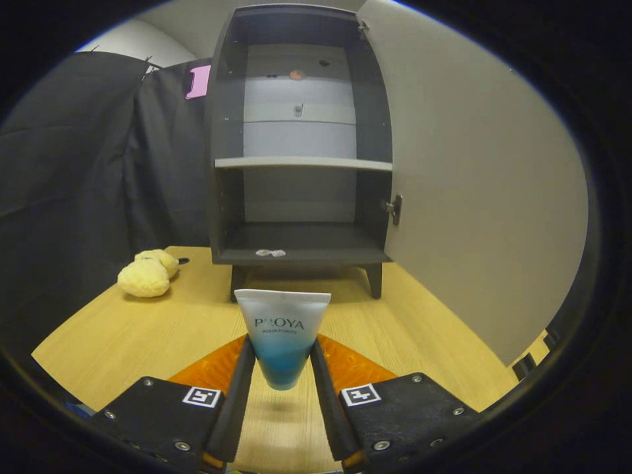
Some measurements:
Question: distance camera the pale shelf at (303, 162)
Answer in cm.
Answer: Estimated at 33.7cm.

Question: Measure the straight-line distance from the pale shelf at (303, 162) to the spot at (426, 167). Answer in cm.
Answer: About 19.6cm apart.

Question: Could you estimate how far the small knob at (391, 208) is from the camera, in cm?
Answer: Looks like 36.4cm.

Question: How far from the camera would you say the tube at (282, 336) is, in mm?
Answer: I'd estimate 109mm.

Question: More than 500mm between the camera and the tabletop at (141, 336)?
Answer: no

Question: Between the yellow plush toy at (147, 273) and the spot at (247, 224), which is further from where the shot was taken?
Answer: The spot at (247, 224) is more distant.

